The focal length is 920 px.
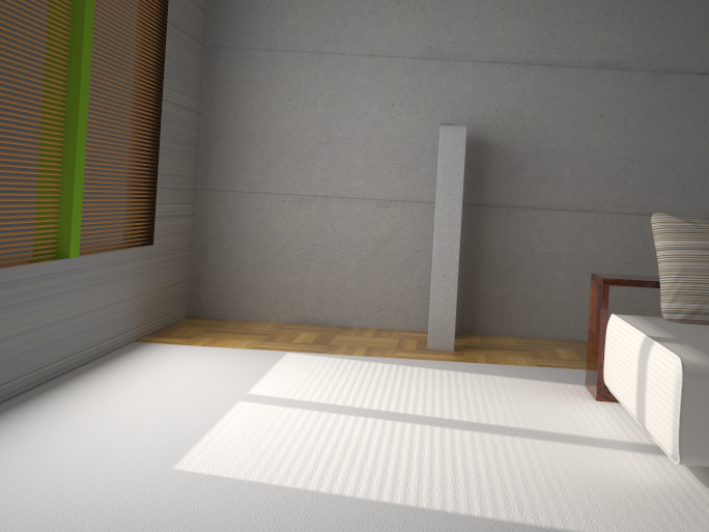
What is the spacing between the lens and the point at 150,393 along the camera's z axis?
5.04 m

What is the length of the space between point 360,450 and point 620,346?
161 centimetres

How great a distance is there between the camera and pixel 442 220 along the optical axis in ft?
22.2

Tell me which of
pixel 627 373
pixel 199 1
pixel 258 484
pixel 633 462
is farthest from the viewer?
pixel 199 1

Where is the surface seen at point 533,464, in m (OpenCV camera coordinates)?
(0.78, 0.85, 4.00)

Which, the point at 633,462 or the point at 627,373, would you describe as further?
the point at 627,373

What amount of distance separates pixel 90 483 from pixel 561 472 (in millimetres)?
1874

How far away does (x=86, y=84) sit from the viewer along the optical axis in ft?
17.6

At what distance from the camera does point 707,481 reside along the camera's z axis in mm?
3844

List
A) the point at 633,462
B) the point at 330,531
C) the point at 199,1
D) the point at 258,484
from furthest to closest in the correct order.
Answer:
the point at 199,1 > the point at 633,462 > the point at 258,484 > the point at 330,531

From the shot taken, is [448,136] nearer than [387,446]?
No

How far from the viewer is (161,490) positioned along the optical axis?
3487 mm

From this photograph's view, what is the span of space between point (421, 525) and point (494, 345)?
13.4 ft

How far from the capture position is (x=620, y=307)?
7643 millimetres

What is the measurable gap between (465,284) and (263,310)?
5.68ft

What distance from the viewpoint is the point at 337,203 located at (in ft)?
25.6

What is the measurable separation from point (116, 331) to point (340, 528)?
3.45m

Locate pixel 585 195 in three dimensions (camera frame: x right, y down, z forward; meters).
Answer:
(1.95, -0.59, 7.60)

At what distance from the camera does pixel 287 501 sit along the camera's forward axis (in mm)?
3411

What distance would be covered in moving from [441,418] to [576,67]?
396 centimetres

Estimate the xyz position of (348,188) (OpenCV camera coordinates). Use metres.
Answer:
(-0.05, -0.66, 7.78)

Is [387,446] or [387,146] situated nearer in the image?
[387,446]

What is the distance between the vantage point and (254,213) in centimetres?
787
